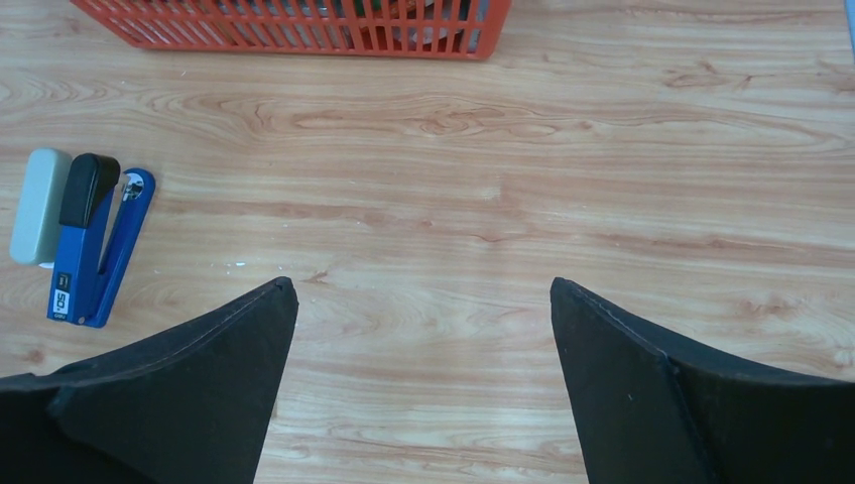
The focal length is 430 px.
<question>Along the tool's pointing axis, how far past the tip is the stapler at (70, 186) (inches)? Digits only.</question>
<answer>7.1</answer>
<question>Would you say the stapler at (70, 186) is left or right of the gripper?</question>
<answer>left</answer>
